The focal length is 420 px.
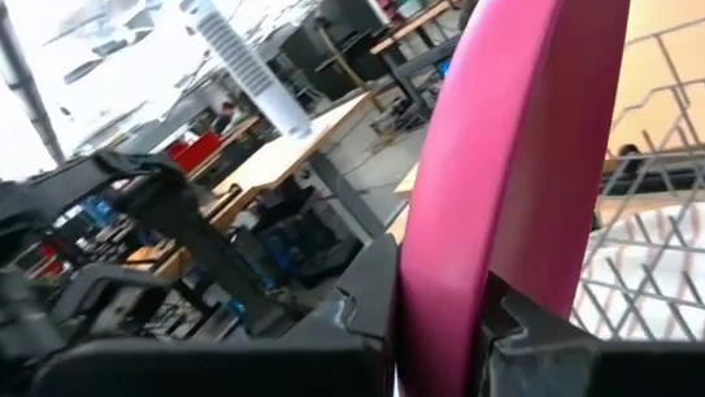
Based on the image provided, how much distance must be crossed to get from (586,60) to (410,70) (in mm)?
3699

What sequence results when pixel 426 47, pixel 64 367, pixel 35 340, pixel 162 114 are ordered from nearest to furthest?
pixel 64 367 < pixel 35 340 < pixel 426 47 < pixel 162 114

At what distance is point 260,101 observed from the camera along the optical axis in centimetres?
212.4

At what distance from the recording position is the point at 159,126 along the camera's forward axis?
4.67m

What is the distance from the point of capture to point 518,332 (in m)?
0.06

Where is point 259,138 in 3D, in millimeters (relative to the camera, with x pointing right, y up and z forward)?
(-1027, 672, 4694)

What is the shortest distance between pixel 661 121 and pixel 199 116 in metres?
4.78

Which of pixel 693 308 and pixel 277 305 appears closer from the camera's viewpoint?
pixel 693 308

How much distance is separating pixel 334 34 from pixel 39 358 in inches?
163.13

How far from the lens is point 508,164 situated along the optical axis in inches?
2.68

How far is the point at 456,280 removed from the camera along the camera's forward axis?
0.230ft

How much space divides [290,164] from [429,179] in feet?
6.70

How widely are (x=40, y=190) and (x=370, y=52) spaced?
12.487 feet

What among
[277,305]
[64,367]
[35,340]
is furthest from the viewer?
[277,305]

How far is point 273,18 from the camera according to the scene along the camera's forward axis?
15.229ft

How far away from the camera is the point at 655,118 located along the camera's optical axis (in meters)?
0.63

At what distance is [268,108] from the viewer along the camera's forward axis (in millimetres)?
2143

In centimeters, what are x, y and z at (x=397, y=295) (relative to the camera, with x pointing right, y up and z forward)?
(0.8, -1.8, 7.8)

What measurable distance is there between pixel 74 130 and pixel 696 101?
509.9cm

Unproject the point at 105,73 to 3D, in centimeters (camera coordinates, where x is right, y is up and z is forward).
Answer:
(-256.1, 130.6, 443.2)

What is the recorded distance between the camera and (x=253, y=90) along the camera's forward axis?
6.890ft

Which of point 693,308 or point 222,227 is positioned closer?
point 693,308

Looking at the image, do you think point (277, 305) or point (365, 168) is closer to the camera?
point (277, 305)
